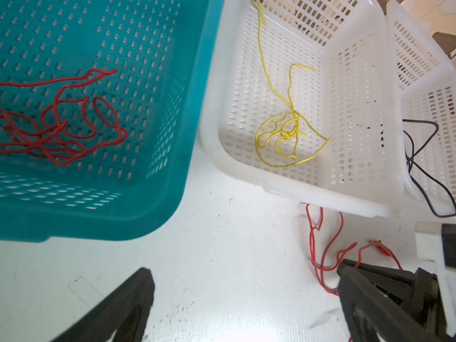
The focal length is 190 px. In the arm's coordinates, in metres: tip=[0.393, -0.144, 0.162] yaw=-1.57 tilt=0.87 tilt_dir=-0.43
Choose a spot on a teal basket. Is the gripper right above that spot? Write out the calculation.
Teal basket: pixel (24, 26)
Spot straight below the gripper: (189, 254)
Error right in the picture ≈ -0.181 m
Error up in the picture ≈ 0.209 m
Picture right, in the arm's axes = (cos(yaw), sin(yaw)) = (cos(-1.57), sin(-1.57)) = (0.001, -1.000)
Picture up, in the arm's axes = (-sin(yaw), cos(yaw)) = (1.000, 0.001)
Move = error right × picture right + error up × picture up = -0.181 × (0.001, -1.000) + 0.209 × (1.000, 0.001) = (0.209, 0.181) m
New position = tip + move = (0.393, -0.144) + (0.209, 0.181) = (0.602, 0.037) m
Length of the move = √(0.209² + 0.181²) = 0.276 m
Lined up (within 0.02 m)? 0.276 ≥ 0.02, so no
